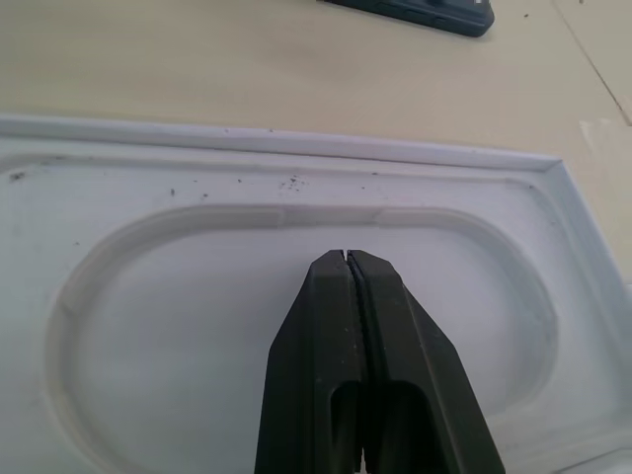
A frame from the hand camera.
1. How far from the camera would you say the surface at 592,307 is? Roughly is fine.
0.13 m
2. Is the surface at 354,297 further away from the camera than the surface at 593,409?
no
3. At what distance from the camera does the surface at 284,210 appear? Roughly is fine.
0.10 m
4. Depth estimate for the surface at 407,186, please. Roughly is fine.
0.12 m
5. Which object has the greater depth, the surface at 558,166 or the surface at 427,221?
the surface at 558,166
